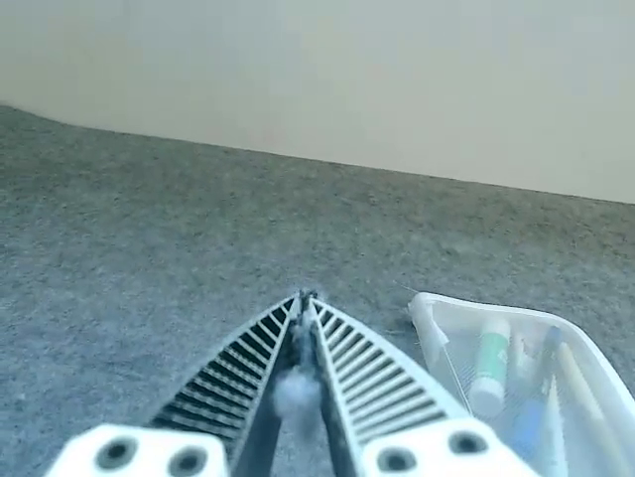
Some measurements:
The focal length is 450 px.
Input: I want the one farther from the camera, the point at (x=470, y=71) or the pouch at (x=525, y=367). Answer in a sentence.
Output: It's the point at (x=470, y=71).
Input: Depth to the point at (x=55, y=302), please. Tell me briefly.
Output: Around 34.4 cm.
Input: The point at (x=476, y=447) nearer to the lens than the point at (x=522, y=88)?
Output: Yes
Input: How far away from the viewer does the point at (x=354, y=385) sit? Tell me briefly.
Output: 9.3 cm.
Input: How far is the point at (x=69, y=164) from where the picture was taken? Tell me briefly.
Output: 49.9 cm.
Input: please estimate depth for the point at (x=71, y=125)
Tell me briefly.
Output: Somewhere near 56.7 cm.
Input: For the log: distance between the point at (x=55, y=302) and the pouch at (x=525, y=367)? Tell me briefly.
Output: Roughly 36.1 cm.
